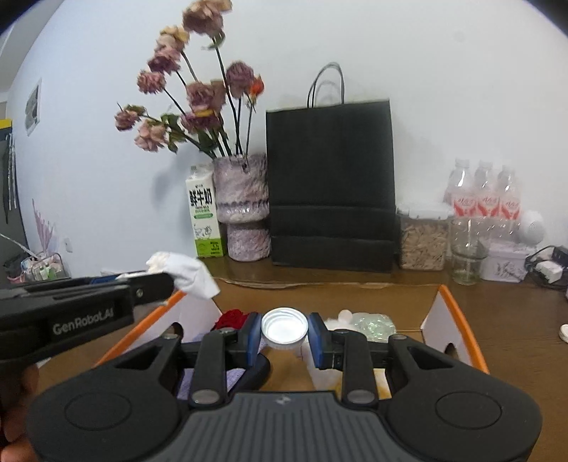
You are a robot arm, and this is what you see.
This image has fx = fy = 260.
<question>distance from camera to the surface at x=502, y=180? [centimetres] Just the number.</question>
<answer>42.0</answer>
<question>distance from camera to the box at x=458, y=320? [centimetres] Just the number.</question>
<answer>21.8</answer>
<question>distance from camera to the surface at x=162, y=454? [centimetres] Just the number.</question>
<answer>3.5</answer>
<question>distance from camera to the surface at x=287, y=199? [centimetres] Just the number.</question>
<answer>52.9</answer>
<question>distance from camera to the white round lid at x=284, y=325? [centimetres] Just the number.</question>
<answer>12.0</answer>
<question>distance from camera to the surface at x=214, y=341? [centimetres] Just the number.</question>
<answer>9.0</answer>
